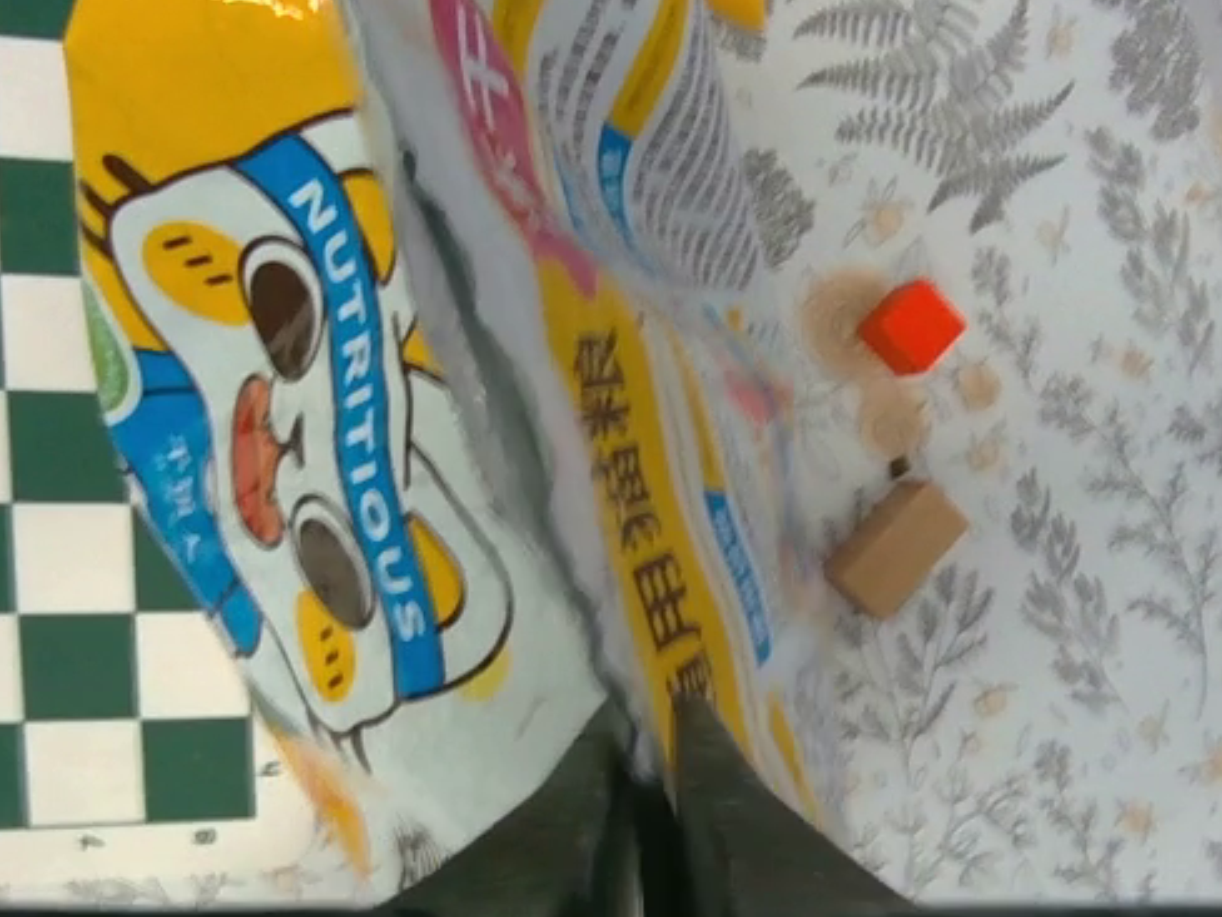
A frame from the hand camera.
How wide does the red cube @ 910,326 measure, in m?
0.032 metres
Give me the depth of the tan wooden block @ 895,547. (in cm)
40.0 centimetres
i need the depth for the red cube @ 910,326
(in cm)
39.2 centimetres
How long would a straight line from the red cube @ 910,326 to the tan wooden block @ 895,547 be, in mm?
80 millimetres
